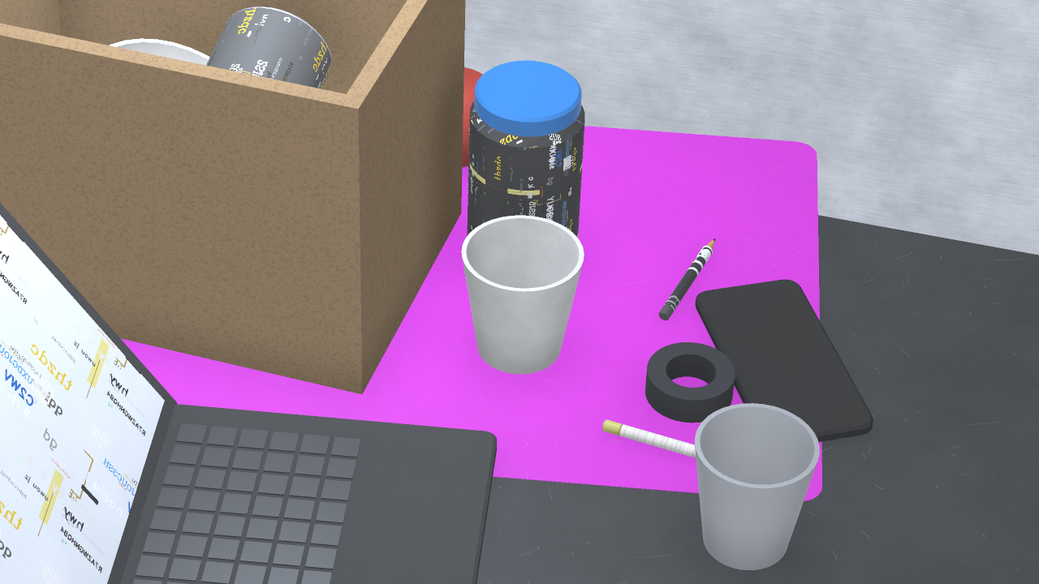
Q: Give your best guess for how wide the cup located at (752, 457) is.
A: 0.06 meters
Q: To grasp the jar, what opening width is needed?
A: 0.07 meters
Q: Planning a pinch grasp on the roll of tape: how wide is it?
A: 0.05 meters
